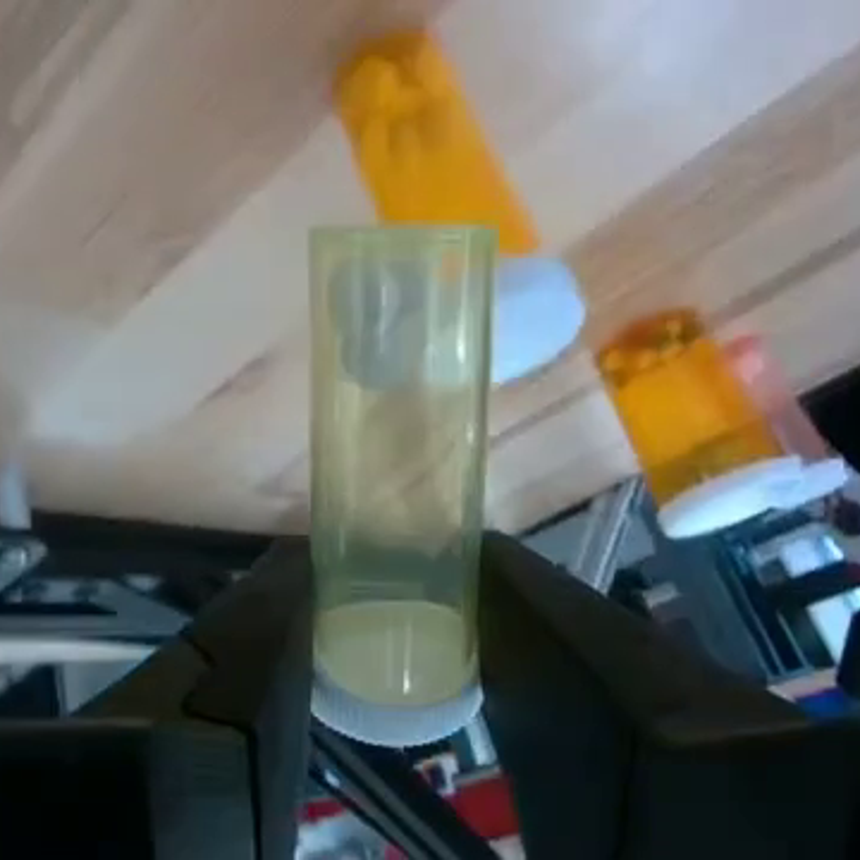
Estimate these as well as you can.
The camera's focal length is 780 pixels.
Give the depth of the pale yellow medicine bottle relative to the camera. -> 9.2 cm
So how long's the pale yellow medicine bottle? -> 6.4 cm
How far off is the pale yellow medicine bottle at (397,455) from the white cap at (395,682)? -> 2.9 cm
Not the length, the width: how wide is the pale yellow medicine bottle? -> 2.1 cm
